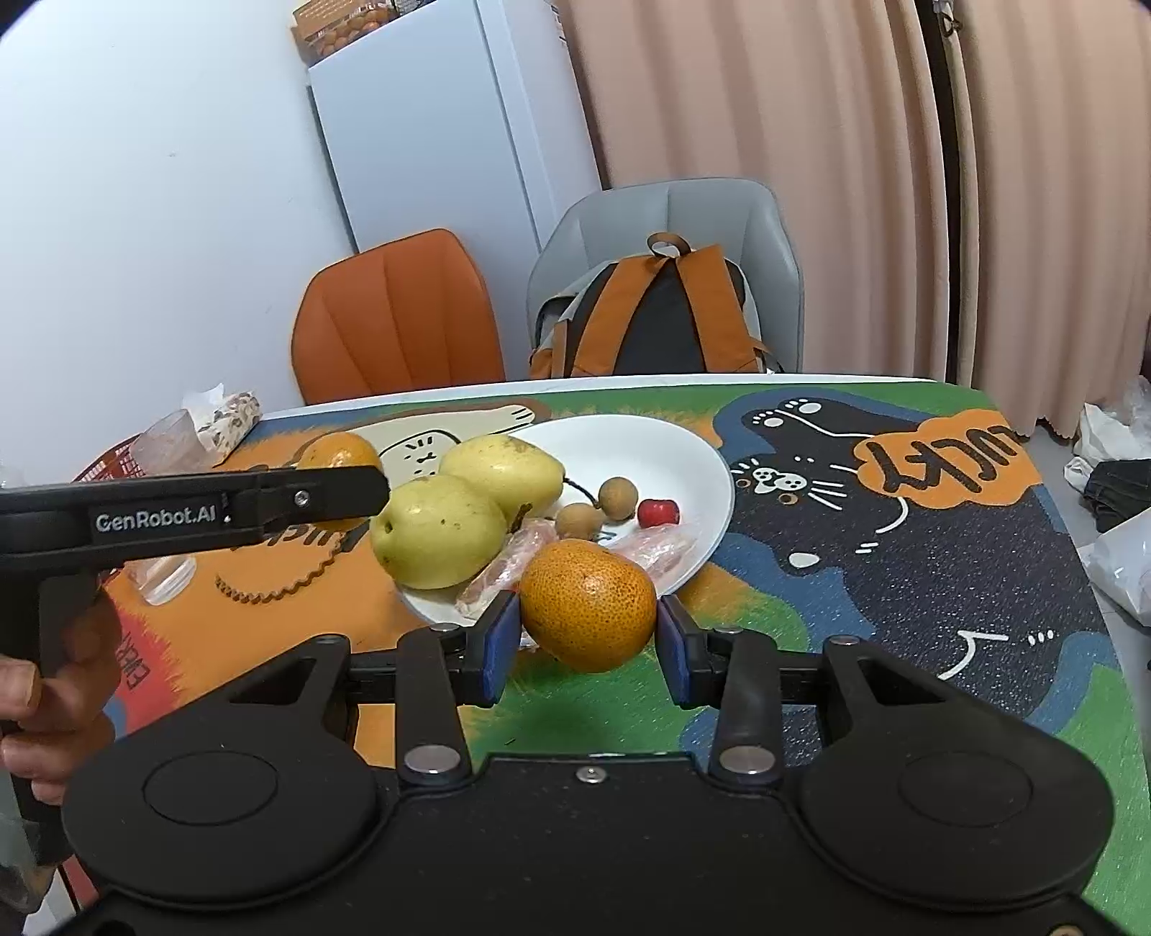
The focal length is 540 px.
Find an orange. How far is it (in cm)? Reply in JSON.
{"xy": [585, 599], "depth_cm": 13.0}
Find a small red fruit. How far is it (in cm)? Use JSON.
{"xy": [653, 511], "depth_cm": 31.1}
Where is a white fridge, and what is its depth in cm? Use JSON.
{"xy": [453, 122], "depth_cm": 95.6}
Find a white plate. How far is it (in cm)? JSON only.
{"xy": [665, 459], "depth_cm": 35.4}
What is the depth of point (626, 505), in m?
0.334
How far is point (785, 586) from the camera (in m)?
0.279
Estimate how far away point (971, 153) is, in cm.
95.9
